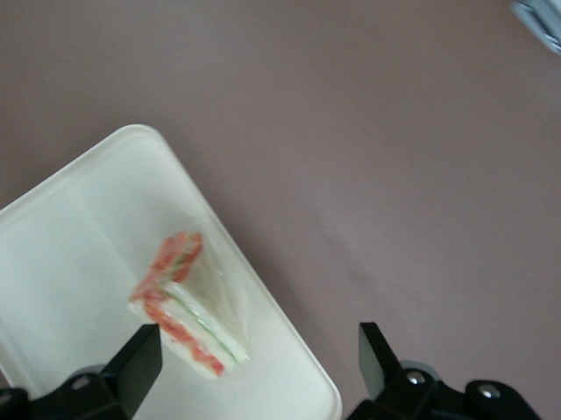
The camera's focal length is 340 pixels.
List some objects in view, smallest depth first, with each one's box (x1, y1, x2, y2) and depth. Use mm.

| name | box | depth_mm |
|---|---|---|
| wrapped sandwich | [130, 232, 249, 378] | 280 |
| white plastic tray | [0, 125, 341, 420] | 358 |

